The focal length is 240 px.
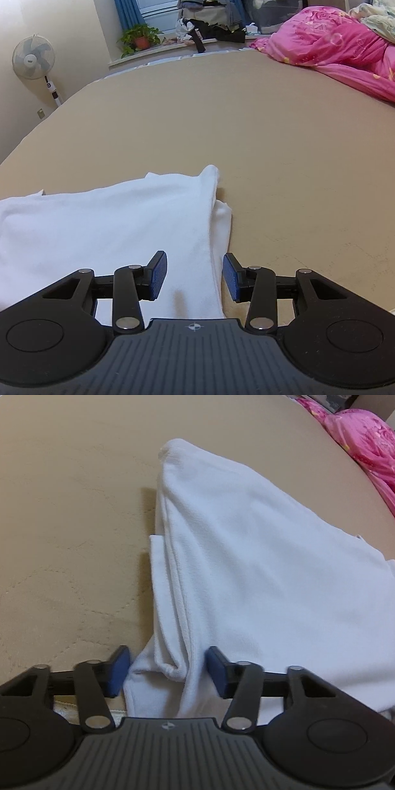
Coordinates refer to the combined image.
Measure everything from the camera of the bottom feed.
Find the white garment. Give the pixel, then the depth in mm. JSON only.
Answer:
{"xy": [258, 572], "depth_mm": 191}

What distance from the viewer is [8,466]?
174mm

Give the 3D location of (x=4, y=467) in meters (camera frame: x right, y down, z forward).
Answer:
(-0.205, -0.140, 0.171)

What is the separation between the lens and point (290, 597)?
0.207m

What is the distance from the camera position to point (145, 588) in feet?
0.583

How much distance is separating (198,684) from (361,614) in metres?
0.239

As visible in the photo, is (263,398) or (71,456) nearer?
(71,456)

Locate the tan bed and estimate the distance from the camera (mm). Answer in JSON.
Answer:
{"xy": [32, 524], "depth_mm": 161}

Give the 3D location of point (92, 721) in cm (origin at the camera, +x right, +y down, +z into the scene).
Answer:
(-2.9, 3.8, 5.8)

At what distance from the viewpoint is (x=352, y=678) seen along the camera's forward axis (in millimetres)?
212

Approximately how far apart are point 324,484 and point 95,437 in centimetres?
46.4

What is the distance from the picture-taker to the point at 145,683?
0.469 ft

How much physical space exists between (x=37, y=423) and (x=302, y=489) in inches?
17.29

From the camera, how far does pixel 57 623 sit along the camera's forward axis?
0.141 metres

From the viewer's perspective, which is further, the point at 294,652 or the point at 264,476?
the point at 264,476

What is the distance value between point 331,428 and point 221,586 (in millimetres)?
1384

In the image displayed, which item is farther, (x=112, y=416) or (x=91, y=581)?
(x=112, y=416)

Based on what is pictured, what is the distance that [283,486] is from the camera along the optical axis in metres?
0.341

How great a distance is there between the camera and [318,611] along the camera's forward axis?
0.219 meters
